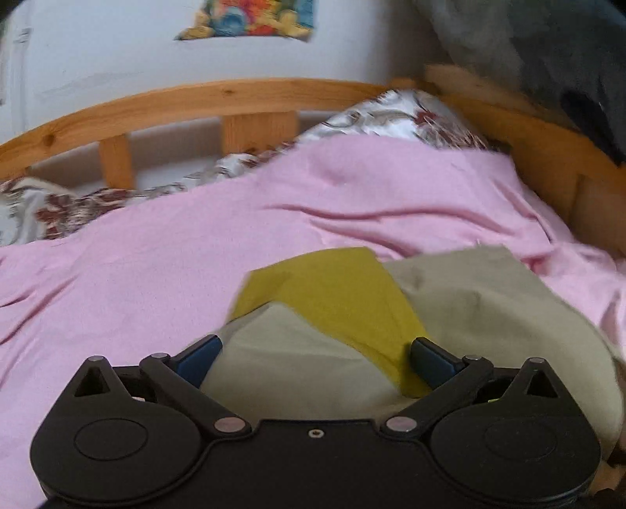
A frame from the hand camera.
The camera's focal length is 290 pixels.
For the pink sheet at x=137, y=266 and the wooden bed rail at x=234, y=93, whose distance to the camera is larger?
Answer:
wooden bed rail
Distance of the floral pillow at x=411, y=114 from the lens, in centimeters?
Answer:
34.2
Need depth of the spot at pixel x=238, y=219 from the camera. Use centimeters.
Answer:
28.7
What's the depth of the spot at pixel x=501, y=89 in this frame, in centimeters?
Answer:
31.3
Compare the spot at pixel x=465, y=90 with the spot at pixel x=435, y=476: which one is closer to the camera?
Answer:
spot at pixel x=435, y=476
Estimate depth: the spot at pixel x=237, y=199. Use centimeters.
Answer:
31.9
